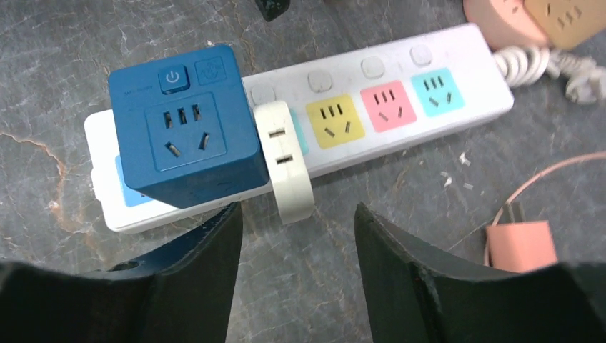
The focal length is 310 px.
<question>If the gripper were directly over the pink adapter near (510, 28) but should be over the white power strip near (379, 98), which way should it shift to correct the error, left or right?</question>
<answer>left</answer>
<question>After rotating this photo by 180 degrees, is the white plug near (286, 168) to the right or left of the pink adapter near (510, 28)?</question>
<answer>right</answer>
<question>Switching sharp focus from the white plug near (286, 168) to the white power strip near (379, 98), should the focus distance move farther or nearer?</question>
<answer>farther</answer>
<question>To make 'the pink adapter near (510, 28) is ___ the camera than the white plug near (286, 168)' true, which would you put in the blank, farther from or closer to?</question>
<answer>farther from</answer>
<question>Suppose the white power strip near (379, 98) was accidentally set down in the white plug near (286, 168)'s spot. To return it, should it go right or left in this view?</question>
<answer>right</answer>
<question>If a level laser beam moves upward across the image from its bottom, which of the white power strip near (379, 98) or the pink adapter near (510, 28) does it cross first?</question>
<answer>the white power strip</answer>
